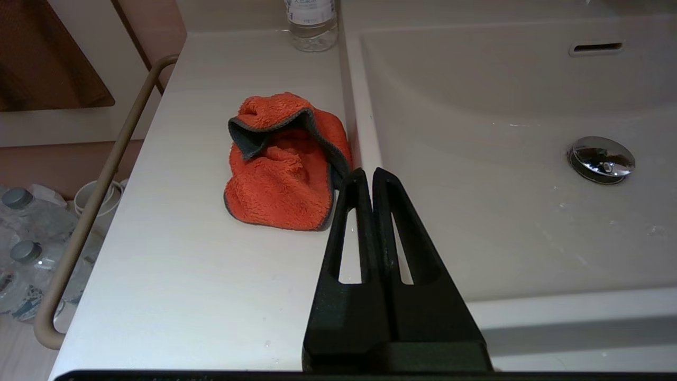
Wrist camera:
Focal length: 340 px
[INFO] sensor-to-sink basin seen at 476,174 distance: 393 mm
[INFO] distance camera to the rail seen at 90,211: 334 mm
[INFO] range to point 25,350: 638 mm
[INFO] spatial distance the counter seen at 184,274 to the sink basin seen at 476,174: 318 mm
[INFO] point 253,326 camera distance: 243 mm
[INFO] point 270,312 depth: 249 mm
